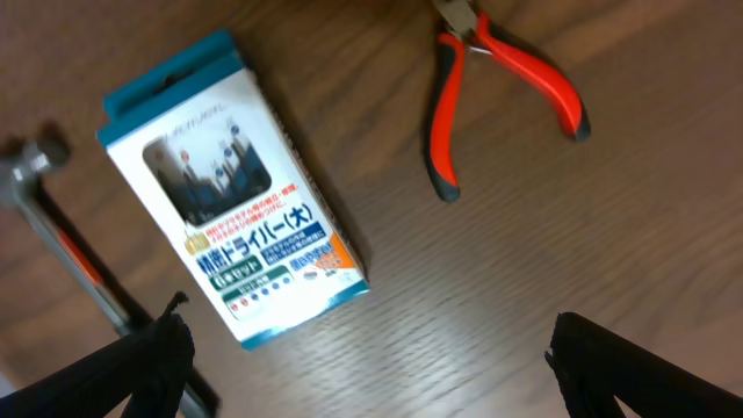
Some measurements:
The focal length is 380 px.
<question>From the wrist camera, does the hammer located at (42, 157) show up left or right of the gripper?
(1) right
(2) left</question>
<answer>(2)</answer>
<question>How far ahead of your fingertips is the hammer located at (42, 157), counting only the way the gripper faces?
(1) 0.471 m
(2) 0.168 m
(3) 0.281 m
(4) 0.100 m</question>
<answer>(4)</answer>
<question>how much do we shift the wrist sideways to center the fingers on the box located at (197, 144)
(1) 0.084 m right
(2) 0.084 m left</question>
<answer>(2)</answer>
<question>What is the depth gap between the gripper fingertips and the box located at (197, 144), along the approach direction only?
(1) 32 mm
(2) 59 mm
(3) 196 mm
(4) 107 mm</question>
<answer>(4)</answer>
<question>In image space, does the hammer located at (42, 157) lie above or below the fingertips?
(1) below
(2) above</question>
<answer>(2)</answer>
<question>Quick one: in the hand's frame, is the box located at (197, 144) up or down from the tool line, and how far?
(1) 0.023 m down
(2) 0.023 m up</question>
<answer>(2)</answer>
